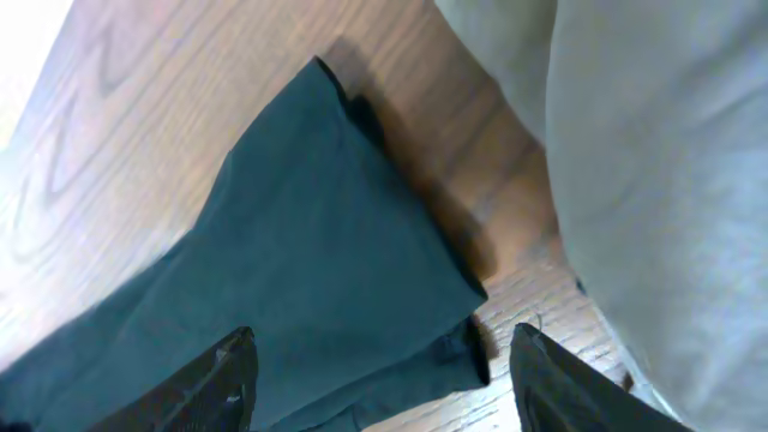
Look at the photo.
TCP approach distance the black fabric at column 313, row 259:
87 mm
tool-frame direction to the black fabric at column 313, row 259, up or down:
Down
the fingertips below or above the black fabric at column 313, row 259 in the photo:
Below
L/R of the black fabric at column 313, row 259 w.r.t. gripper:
Left
